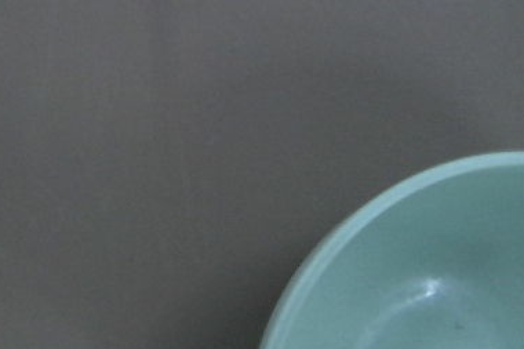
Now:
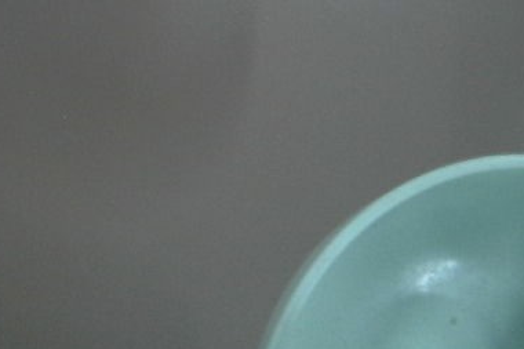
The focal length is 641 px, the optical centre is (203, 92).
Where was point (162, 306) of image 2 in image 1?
out of view
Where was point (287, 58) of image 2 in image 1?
out of view
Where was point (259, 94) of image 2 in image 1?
out of view
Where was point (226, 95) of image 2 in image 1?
out of view
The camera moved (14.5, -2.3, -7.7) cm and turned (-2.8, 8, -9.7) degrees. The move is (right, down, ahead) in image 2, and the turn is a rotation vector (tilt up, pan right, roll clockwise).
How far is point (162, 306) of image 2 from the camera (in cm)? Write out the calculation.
In image 1: out of view, so can't triangulate
Depth by eye ≈ 30.8 cm
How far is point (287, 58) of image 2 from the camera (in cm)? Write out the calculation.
In image 1: out of view, so can't triangulate
Depth by eye ≈ 32.8 cm
